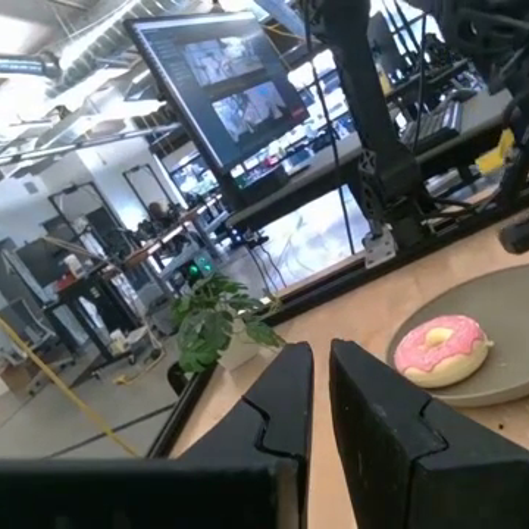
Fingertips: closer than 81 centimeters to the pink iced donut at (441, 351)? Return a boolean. true
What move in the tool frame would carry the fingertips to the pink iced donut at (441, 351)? right: 13.6 centimeters; down: 15.2 centimeters; forward: 26.5 centimeters
